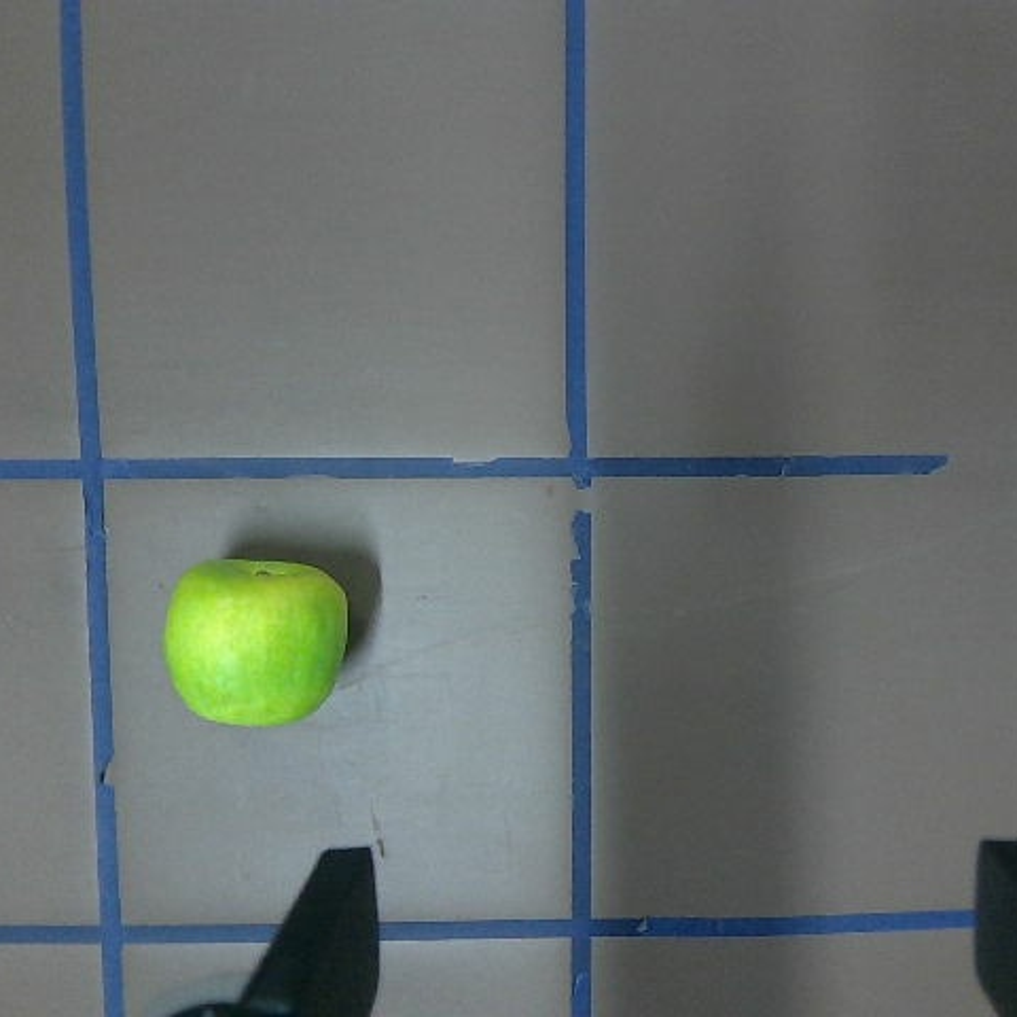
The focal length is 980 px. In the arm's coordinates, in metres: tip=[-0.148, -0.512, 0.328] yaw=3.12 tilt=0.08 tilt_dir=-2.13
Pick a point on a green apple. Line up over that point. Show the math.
Green apple: pixel (257, 630)
Spot straight below the gripper: (598, 596)
Gap right in the picture ~ -0.150 m
Gap up in the picture ~ -0.001 m
Picture right, in the arm's axes = (cos(yaw), sin(yaw)) = (cos(3.12), sin(3.12)) = (-1.000, 0.022)
Picture up, in the arm's axes = (-sin(yaw), cos(yaw)) = (-0.022, -1.000)
Move = gap right * picture right + gap up * picture up = -0.150 * (-1.000, 0.022) + (-0.001) * (-0.022, -1.000) = (0.150, -0.002) m
Target = tip + move = (-0.148, -0.512) + (0.150, -0.002) = (0.002, -0.514) m
Distance to move = sqrt(0.150**2 + (-0.002)**2) = 0.150 m
Already lined up (within 0.02 m)? 0.150 >= 0.02, so no
